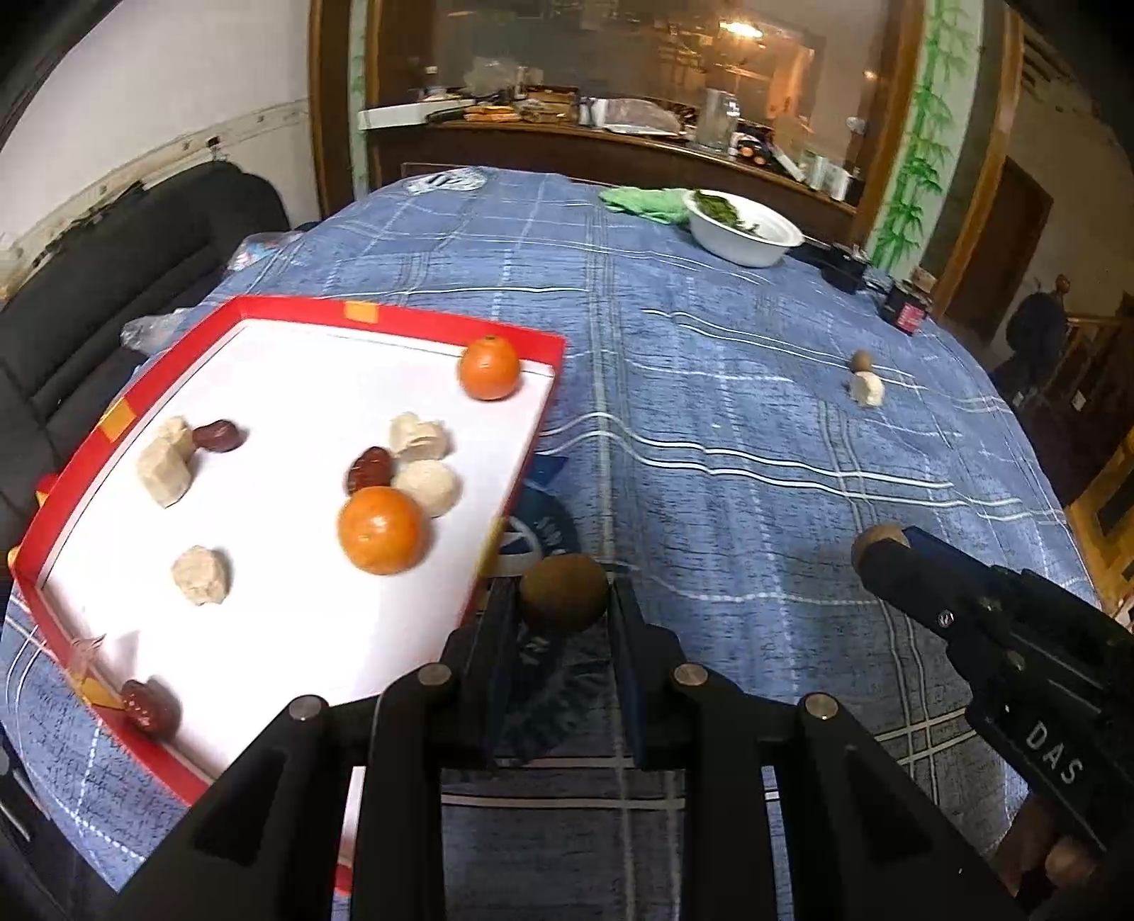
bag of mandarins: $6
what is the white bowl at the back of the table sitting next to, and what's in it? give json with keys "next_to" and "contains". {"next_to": "green cloth", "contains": "leafy greens"}
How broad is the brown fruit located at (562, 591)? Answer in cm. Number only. 2.4
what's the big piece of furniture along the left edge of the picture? it's a black sofa.
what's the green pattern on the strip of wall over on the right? bamboo stalks and leaves
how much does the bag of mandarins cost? the bag of mandarins costs $6.
